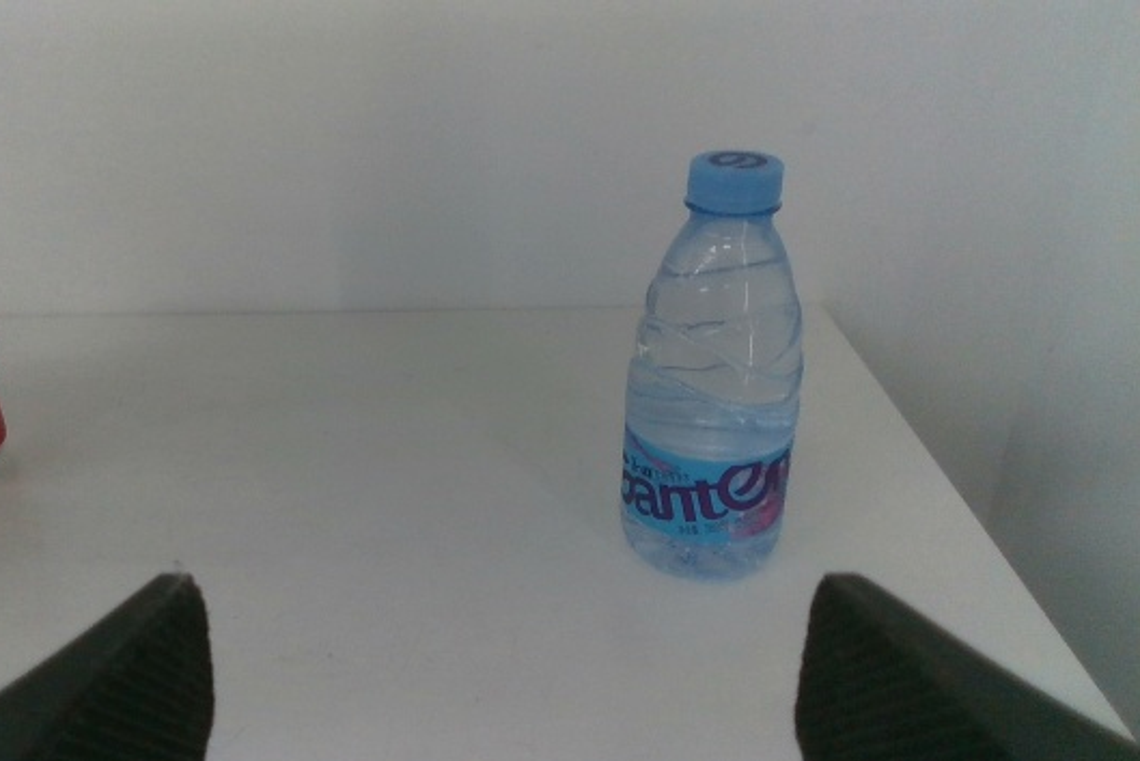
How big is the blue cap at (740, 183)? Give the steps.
Physical size ≈ 3.1 cm
Opposite edges: (688, 183), (781, 183)
Size in pixels = 781 - 688 = 93 px
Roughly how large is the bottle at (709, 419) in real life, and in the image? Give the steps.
Physical size ≈ 16.6 cm
Opposite edges: (692, 577), (740, 152)
Size in pixels = √((740 - 692)² + (577 - 152)²) = 428 px
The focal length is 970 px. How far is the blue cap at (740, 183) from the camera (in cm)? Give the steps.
Depth = focal length × physical size / size in pixels = 970 × 3.1 / 93 = 32.3 cm
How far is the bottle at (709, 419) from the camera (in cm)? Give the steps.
Depth = focal length × physical size / size in pixels = 970 × 16.6 / 428 = 37.6 cm
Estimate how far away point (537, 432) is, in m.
0.50
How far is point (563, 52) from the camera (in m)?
0.56
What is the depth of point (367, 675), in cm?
35.4
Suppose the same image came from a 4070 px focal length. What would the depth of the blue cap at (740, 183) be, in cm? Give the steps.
Depth = focal length × physical size / size in pixels = 4070 × 3.1 / 93 = 135.7 cm
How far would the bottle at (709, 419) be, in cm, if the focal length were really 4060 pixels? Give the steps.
Depth = focal length × physical size / size in pixels = 4060 × 16.6 / 428 = 157.5 cm
